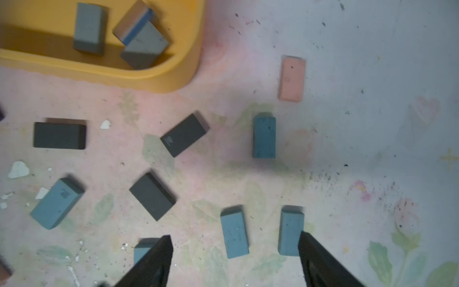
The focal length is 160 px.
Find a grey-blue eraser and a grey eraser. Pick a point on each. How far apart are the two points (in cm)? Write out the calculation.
Grey-blue eraser: pixel (91, 15), depth ≈ 16.8 cm
Grey eraser: pixel (149, 44), depth ≈ 17.0 cm
Difference in the image plane ≈ 6.5 cm
Depth difference = 17.0 − 16.8 = 0.2 cm
Distance = √(difference in the image plane² + depth difference²) = √(6.5² + 0.2²) = 6.5 cm
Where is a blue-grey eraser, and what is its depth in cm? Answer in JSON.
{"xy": [53, 207], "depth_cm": 16.7}
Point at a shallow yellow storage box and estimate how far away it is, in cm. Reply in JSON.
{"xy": [43, 35], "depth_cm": 17.6}
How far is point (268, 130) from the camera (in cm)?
18.3
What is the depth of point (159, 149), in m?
0.184
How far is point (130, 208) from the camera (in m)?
0.181
